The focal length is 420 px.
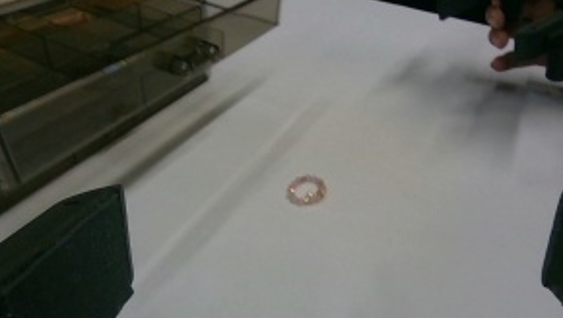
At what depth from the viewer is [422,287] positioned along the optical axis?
0.741 ft

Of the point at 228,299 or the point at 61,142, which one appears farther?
the point at 228,299

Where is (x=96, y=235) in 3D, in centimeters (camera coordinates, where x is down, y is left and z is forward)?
(1.4, 3.3, 7.5)

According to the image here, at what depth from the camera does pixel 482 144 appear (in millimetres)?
341

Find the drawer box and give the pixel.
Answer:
[32, 80]

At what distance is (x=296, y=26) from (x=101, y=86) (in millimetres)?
361

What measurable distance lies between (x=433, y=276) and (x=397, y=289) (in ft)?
0.086

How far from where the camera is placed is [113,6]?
29.0 centimetres

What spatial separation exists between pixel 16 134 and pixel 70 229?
112mm

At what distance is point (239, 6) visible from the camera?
0.272m

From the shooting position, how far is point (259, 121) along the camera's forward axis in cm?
34.6

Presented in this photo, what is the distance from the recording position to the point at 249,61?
433 millimetres

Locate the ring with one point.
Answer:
(307, 187)

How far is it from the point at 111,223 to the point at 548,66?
424mm

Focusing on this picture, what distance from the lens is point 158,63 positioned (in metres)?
0.218

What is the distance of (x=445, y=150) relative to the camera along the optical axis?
1.084 feet

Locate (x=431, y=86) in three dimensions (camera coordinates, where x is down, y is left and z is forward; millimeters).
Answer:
(-72, -149, 416)

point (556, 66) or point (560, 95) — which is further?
point (560, 95)

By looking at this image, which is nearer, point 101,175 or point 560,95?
point 101,175
